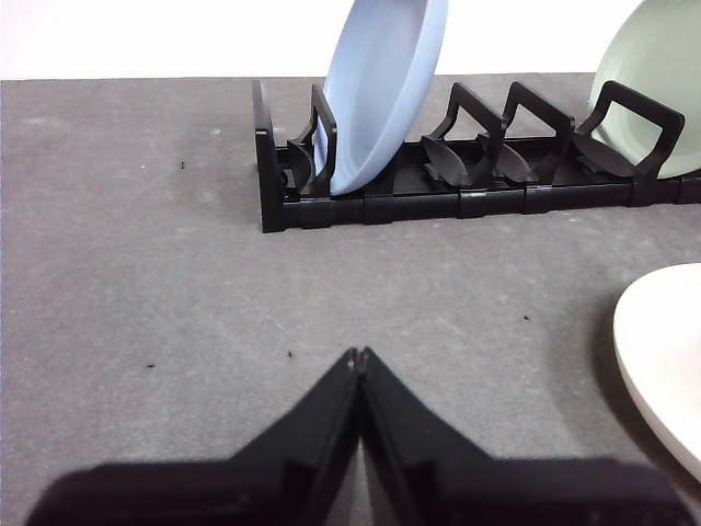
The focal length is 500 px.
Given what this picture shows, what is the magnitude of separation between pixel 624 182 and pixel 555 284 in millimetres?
161

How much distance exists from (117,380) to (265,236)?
0.491 feet

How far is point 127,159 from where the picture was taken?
45.7 cm

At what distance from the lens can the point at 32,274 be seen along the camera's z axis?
0.317m

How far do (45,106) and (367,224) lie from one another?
0.411 m

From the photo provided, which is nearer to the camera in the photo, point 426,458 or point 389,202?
point 426,458

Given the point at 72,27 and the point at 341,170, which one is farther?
the point at 72,27

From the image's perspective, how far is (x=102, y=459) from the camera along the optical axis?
219mm

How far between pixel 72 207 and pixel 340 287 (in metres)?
0.223

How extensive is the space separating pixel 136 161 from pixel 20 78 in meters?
0.317

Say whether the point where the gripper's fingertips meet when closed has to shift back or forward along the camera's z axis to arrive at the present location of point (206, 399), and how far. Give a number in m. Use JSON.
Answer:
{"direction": "forward", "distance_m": 0.115}

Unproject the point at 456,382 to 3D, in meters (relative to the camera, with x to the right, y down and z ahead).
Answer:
(0.052, 0.064, 0.266)

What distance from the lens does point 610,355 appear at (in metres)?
0.289

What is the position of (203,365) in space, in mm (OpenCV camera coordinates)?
(-83, 54, 265)

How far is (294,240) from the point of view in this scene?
36.7cm

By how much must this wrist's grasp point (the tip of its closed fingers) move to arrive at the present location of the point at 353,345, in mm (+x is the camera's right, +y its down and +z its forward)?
(-3, 20, 150)

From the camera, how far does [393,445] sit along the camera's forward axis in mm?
83

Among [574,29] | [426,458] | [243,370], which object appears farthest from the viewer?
[574,29]

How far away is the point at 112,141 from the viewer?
48.6cm

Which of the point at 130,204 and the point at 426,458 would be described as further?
the point at 130,204

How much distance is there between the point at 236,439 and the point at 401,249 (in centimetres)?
18.5

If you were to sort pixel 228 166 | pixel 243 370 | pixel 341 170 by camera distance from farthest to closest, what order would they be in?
pixel 228 166
pixel 341 170
pixel 243 370

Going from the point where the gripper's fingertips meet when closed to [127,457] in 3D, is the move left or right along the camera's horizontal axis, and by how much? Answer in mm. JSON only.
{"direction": "left", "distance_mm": 102}

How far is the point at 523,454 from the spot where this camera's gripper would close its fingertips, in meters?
0.141

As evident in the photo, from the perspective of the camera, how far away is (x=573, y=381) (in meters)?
0.271

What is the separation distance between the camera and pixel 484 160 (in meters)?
0.397

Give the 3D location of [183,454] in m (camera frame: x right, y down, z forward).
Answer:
(-0.078, 0.085, 0.224)
